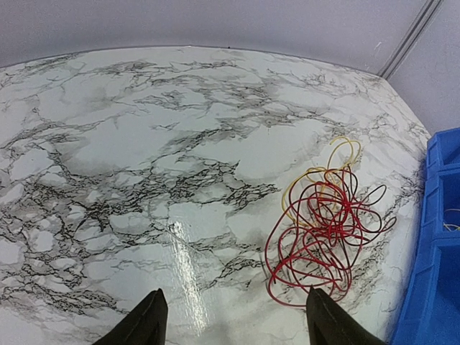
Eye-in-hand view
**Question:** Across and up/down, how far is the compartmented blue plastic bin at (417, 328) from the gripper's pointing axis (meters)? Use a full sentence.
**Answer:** Aligning the claw with the compartmented blue plastic bin at (417, 328) in the tool frame takes 0.179 m to the right and 0.114 m down.

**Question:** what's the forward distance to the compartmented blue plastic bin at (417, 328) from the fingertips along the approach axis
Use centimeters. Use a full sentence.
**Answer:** In the gripper's forward direction, the gap from the tips to the compartmented blue plastic bin at (417, 328) measures 2.1 cm.

